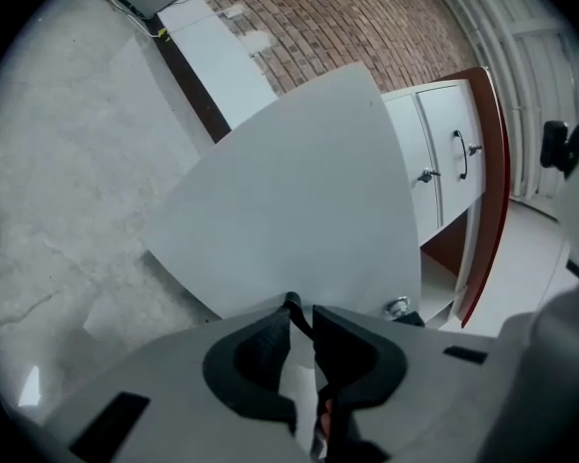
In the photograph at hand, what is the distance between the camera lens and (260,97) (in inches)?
21.91

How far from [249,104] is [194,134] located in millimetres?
276

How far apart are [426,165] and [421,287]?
70.3cm

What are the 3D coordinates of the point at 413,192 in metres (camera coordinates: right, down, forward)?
(0.239, -0.078, 0.234)

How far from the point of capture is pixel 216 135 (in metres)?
0.580

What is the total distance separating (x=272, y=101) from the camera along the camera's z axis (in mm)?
575

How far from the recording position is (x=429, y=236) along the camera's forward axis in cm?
27.7

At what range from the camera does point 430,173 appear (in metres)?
0.203

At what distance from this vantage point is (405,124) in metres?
0.183

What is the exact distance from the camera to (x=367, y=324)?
0.215 feet

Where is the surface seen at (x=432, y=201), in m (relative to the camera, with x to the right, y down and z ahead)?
(0.306, -0.067, 0.242)

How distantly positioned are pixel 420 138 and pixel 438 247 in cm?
72.1

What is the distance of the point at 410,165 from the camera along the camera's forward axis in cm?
21.3

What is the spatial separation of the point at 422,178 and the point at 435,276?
74.0cm

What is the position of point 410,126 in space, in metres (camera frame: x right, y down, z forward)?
(0.208, -0.186, 0.184)

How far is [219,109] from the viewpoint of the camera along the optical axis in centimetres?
53.4
